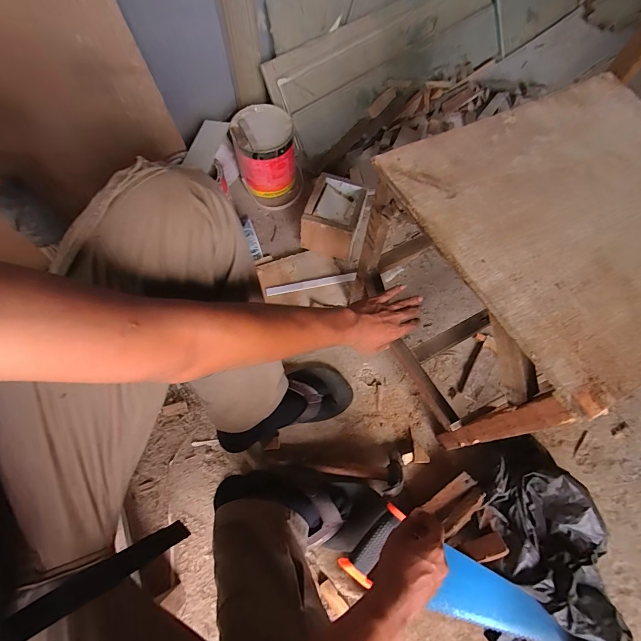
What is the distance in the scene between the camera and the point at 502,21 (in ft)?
3.85

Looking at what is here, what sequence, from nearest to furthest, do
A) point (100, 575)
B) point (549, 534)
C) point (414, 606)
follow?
point (100, 575) < point (414, 606) < point (549, 534)

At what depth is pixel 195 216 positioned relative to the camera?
31.6 centimetres

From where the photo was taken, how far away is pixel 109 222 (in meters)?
0.30

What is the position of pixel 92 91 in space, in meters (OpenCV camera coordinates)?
(-0.412, -0.413, 0.614)

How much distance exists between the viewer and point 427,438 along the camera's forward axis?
2.212 ft

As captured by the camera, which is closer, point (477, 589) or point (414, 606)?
point (414, 606)

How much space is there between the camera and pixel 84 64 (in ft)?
1.90

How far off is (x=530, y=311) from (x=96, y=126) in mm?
813

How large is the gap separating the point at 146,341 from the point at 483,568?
24.66 inches

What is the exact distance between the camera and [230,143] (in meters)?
0.91

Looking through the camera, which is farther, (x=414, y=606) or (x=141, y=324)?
(x=414, y=606)

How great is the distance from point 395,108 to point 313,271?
0.59m

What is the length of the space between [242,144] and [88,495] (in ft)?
2.46

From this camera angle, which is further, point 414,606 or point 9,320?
point 414,606

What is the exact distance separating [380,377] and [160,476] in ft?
1.61

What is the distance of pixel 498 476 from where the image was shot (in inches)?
23.07

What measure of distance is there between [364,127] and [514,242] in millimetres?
788

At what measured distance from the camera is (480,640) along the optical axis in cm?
54.8

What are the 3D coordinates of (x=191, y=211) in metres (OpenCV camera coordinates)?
(-0.119, -0.100, 0.313)

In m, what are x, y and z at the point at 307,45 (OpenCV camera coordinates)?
(-0.033, -0.694, 0.857)

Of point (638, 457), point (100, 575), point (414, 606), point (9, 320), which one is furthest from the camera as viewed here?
point (638, 457)

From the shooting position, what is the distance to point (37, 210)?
21.15 inches
